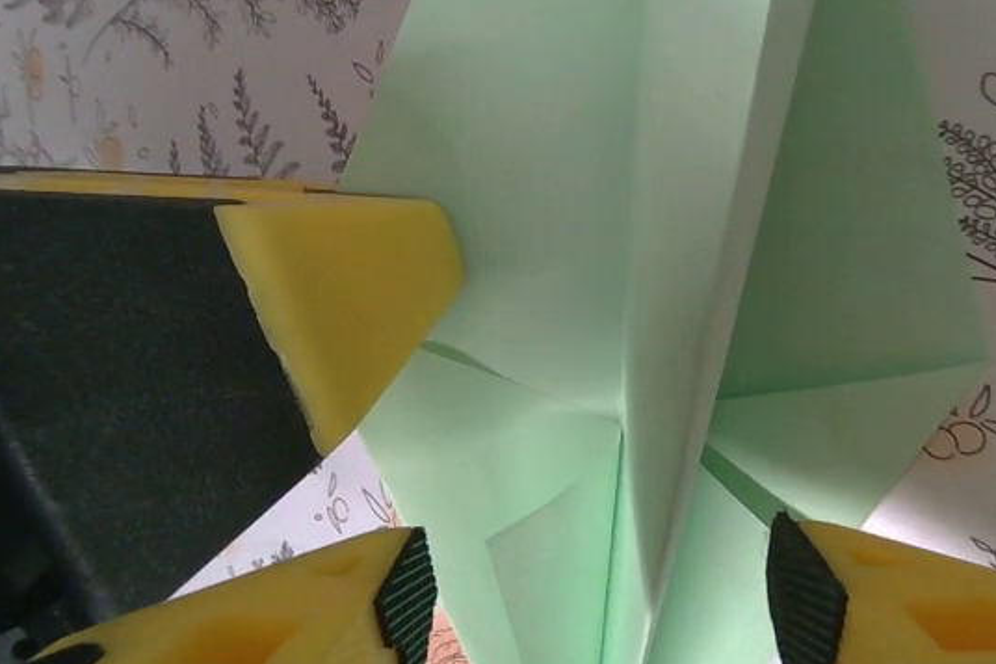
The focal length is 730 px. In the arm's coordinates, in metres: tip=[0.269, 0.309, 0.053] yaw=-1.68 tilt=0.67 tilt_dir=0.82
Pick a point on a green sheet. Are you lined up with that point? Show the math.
Green sheet: pixel (602, 71)
Going straight down, the gripper lands at: (684, 498)
Error right in the picture ≈ -0.015 m
Error up in the picture ≈ 0.069 m
Picture right, in the arm's axes = (cos(yaw), sin(yaw)) = (cos(-1.68), sin(-1.68)) = (-0.109, -0.994)
Picture up, in the arm's axes = (-sin(yaw), cos(yaw)) = (0.994, -0.109)
Move = error right × picture right + error up × picture up = -0.015 × (-0.109, -0.994) + 0.069 × (0.994, -0.109) = (0.070, 0.007) m
Target = tip + move = (0.269, 0.309) + (0.070, 0.007) = (0.339, 0.316) m
Length of the move = √(0.070² + 0.007²) = 0.070 m
Lined up (within 0.02 m)? 0.070 ≥ 0.02, so no
